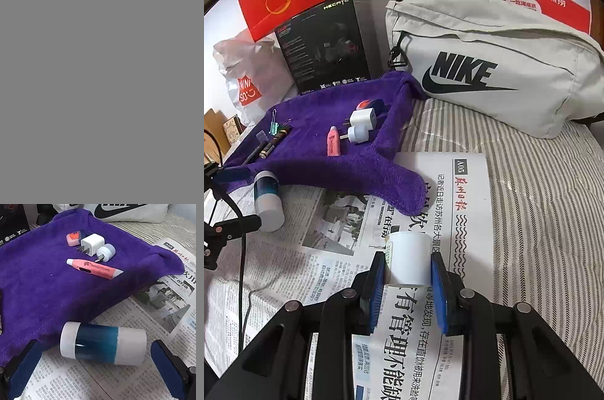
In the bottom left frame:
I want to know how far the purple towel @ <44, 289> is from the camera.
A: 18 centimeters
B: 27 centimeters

A

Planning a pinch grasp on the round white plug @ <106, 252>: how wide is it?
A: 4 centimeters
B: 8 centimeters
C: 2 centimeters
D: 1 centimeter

C

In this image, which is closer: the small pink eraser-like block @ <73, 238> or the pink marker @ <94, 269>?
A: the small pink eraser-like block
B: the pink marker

B

